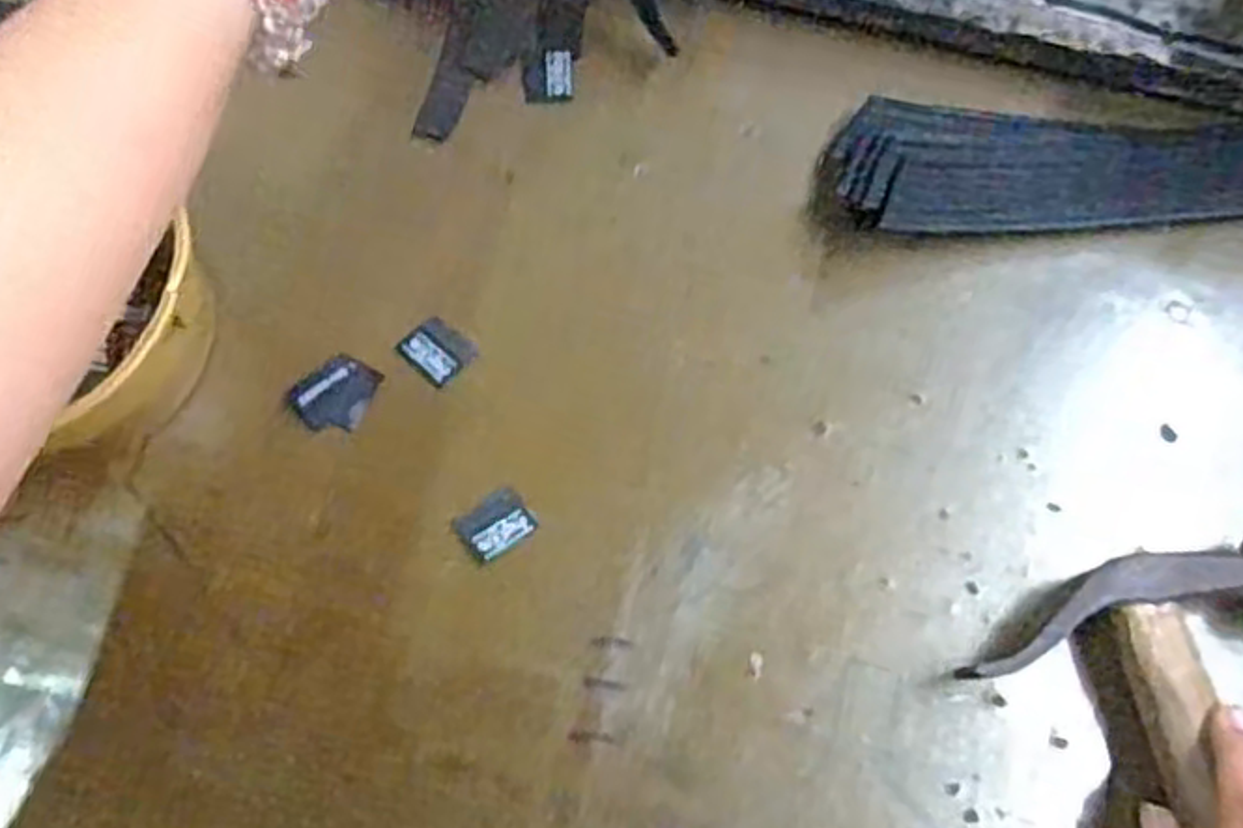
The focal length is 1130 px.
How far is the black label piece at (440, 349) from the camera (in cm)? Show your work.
Edge pixels: (411, 328), (462, 374)
Real size ≈ 2.5 cm
Apparent size = sqrt((462 - 411)^2 + (374 - 328)^2) = 69 px
Distance = focal length * real size / apparent size = 1130 * 2.5 / 69 = 40.9 cm
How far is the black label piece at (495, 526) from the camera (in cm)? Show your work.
Edge pixels: (464, 550), (525, 503)
Real size ≈ 2.7 cm
Apparent size = sqrt((525 - 464)^2 + (550 - 503)^2) = 77 px
Distance = focal length * real size / apparent size = 1130 * 2.7 / 77 = 39.6 cm
